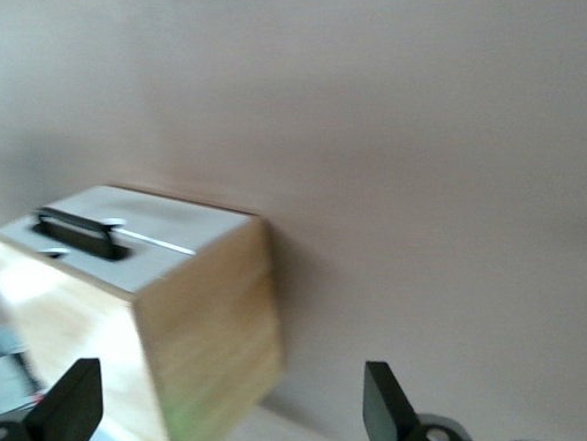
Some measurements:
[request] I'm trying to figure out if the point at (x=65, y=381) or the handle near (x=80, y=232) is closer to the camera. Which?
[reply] It's the point at (x=65, y=381).
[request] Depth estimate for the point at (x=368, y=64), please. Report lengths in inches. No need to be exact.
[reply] 16in.
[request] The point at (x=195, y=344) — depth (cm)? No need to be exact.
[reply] About 49cm from the camera.
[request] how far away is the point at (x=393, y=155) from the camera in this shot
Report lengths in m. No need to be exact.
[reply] 0.42m from the camera.
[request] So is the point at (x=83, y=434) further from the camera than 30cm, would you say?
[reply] no
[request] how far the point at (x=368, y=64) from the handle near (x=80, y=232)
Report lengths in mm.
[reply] The distance is about 363mm.
